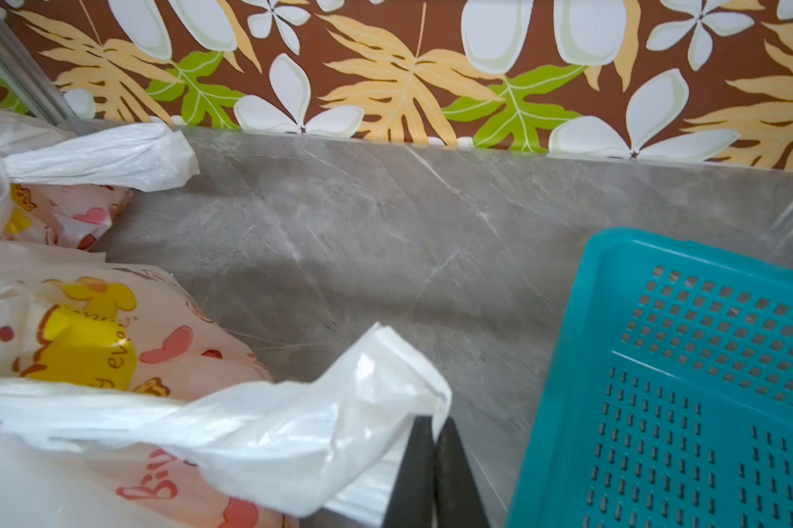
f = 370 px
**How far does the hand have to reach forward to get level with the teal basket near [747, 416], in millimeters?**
128 millimeters.

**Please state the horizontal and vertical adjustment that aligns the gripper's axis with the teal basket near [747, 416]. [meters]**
0.238 meters to the right; 0.155 meters down.

